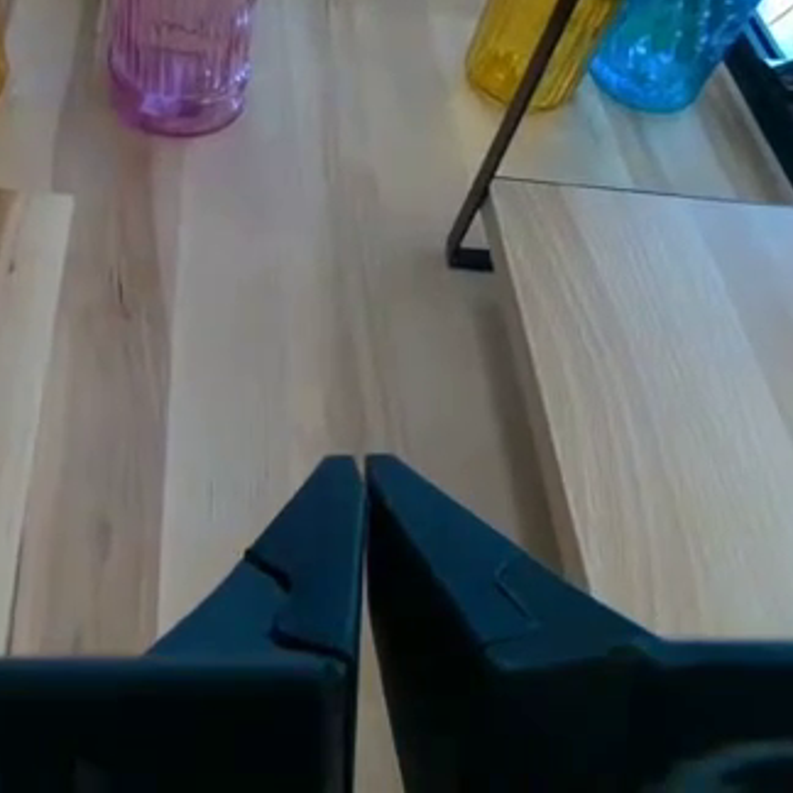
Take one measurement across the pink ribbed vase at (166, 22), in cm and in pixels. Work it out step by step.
Real size ≈ 6.0 cm
Edges: (108, 21), (250, 25)
Size in pixels = √((250 - 108)² + (25 - 21)²) = 142 px
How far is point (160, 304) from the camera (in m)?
0.31
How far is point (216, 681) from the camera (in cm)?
3.5
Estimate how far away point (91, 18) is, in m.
0.40
